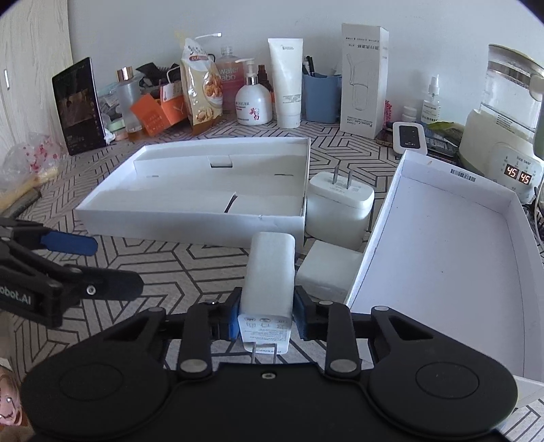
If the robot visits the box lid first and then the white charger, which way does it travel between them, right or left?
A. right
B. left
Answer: B. left
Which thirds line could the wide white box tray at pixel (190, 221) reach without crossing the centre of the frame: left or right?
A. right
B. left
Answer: B. left
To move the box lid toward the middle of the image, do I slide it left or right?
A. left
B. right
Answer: A. left
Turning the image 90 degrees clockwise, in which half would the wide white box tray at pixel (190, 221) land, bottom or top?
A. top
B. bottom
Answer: A. top
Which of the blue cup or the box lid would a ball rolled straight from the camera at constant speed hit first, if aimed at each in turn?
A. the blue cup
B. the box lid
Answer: B. the box lid
